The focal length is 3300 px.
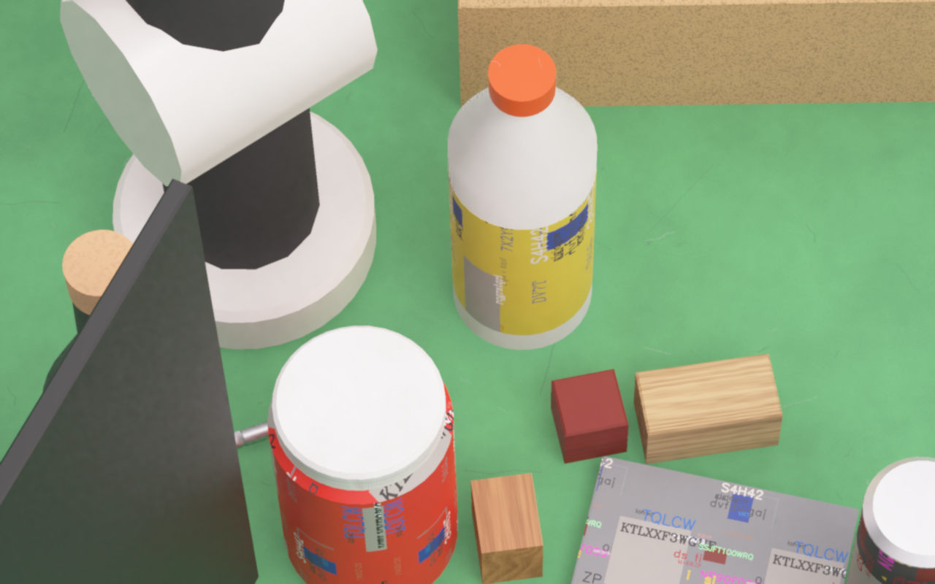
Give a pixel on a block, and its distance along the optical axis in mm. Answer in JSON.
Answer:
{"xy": [507, 528], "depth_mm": 1528}

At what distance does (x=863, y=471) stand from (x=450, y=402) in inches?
9.04

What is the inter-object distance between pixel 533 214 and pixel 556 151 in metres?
0.033

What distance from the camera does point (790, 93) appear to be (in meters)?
1.672

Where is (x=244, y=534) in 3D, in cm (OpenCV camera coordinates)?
(-9.6, 10.5, 142.2)

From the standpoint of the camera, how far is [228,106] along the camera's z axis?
1.445m

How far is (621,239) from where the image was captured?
5.391 ft

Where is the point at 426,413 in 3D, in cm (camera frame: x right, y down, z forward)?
(-1.8, 5.3, 144.2)

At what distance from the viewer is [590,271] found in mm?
1595

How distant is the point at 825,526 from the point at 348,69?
1.031 ft

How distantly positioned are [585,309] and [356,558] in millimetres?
199

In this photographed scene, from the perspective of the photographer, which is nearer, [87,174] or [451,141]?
[451,141]

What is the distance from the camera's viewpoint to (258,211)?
1554 millimetres

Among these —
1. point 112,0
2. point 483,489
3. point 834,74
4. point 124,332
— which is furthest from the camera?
point 834,74

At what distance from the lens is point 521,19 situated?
1.611m

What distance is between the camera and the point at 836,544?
1.548 meters

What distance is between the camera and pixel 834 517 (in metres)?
1.555

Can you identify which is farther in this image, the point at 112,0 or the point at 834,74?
the point at 834,74
